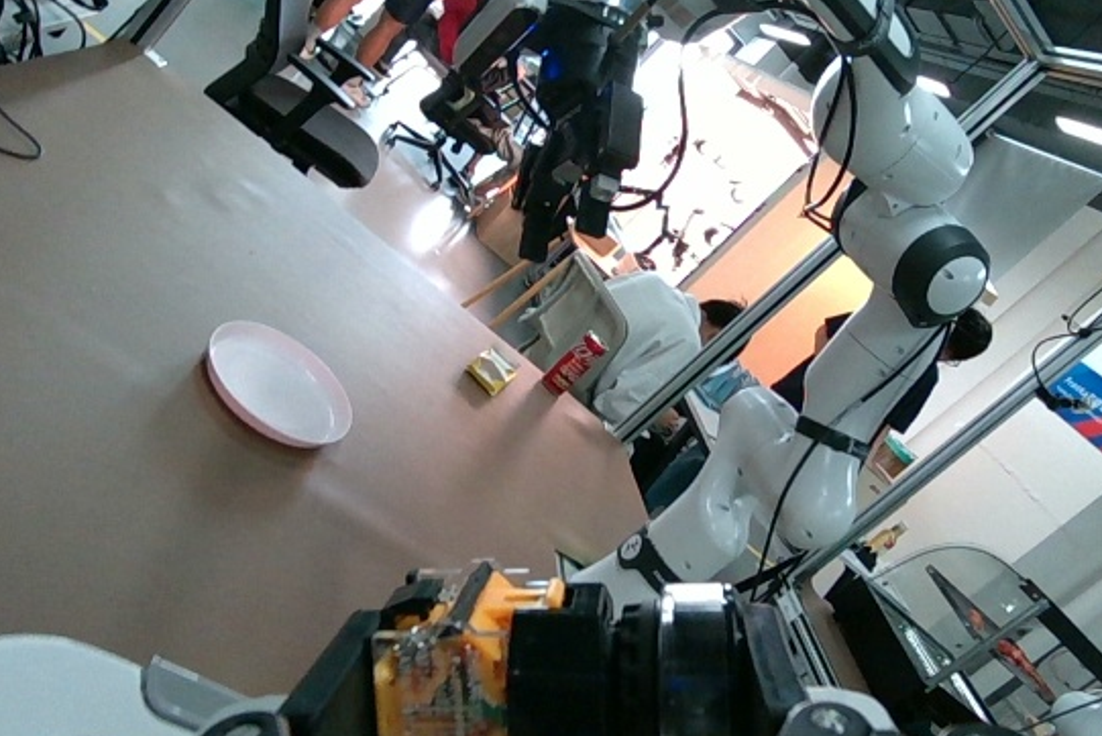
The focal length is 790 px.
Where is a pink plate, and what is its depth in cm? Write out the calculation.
Pixel: (276, 386)
Endpoints: (210, 339), (344, 435)
Size in the image = √((344 − 210)² + (435 − 339)²) = 165 px
Actual size ≈ 19.0 cm
Depth = focal length × actual size ÷ size in the image = 790 × 19.0 ÷ 165 = 91.0 cm
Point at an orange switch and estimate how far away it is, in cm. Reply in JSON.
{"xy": [453, 692], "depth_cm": 13.4}
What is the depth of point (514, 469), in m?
1.301
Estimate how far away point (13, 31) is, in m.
1.086
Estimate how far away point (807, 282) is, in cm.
173.2
